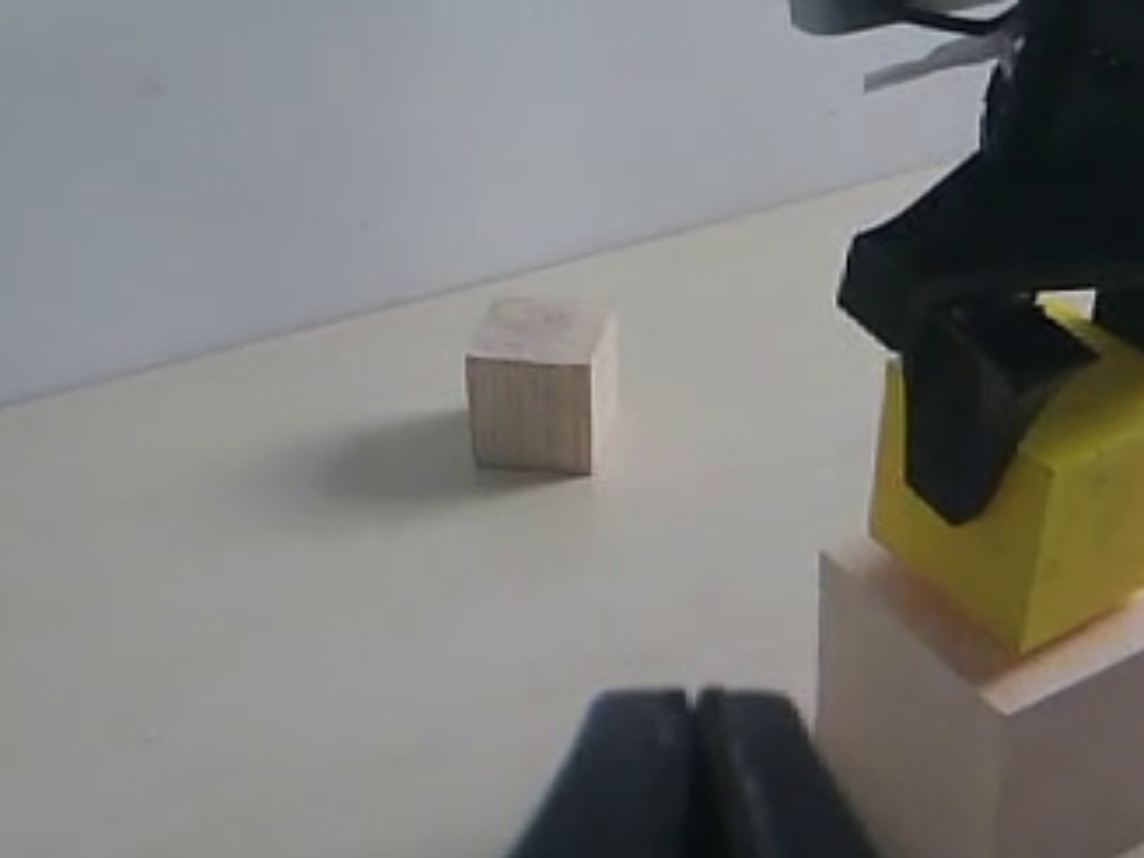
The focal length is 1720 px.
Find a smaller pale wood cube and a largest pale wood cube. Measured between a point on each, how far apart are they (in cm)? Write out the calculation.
Smaller pale wood cube: pixel (544, 358), depth: about 64.9 cm
Largest pale wood cube: pixel (995, 772), depth: about 44.9 cm
Difference across the image: about 17.2 cm
Depth difference = 64.9 - 44.9 = 20.0 cm
Straight-line distance = sqrt(difference across the image^2 + depth difference^2) = sqrt(17.2^2 + 20.0^2) = 26.4 cm
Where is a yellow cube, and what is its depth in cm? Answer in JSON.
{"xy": [1082, 527], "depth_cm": 42.8}
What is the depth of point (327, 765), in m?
0.54
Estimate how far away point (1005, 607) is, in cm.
43.6
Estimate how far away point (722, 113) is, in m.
0.83
